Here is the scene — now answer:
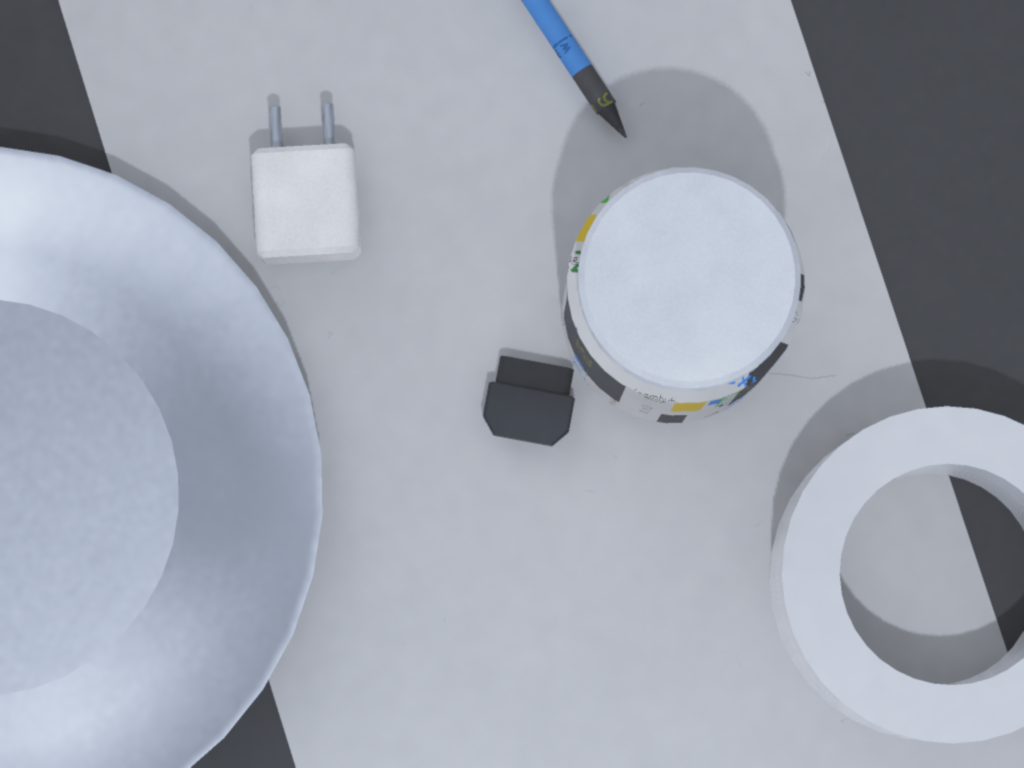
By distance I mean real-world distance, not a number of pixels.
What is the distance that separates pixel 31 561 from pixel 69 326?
85mm

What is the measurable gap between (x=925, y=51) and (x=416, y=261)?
0.20m

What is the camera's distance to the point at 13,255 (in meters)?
1.12

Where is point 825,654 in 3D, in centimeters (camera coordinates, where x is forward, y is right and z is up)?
(107.0, 10.7, -9.3)

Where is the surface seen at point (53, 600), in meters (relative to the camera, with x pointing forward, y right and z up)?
(1.114, -0.163, -0.077)

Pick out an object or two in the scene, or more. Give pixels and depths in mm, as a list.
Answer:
- plug (305, 197): 1109 mm

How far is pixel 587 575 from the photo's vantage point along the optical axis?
1120mm

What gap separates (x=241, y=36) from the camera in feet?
3.73

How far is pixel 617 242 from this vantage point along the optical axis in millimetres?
1024

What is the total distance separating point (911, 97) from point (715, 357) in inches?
6.74

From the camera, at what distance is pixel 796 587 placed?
1.07m

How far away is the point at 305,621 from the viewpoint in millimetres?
1117

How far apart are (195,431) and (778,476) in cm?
21.0

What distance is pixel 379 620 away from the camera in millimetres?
1118

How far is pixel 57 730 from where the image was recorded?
1.10m
